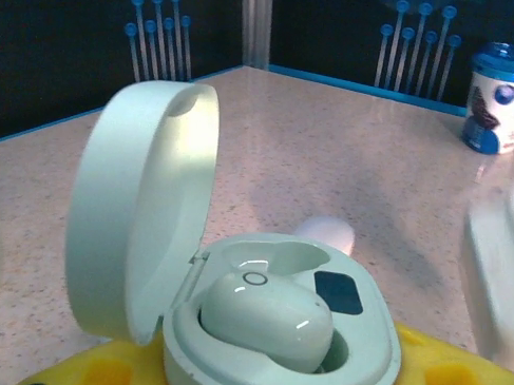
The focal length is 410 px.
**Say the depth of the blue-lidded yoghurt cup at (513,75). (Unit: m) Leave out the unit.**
0.426

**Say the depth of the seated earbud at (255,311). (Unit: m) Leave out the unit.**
0.059

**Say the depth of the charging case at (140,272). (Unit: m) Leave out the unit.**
0.070

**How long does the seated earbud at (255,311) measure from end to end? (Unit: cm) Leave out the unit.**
2.0

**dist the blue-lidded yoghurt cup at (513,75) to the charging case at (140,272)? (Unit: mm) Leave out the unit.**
469

